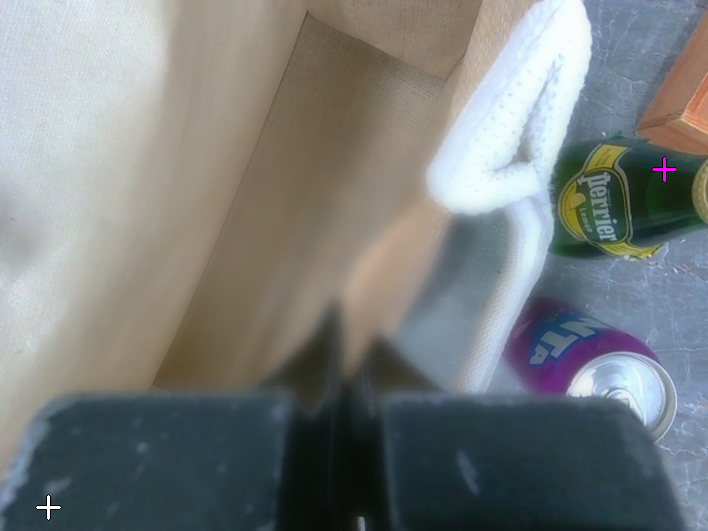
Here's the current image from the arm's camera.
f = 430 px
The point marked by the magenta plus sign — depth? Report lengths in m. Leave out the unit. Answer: 0.173
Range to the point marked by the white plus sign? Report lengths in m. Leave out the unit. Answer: 0.029
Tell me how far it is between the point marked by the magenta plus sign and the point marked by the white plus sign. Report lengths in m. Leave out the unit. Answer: 0.213
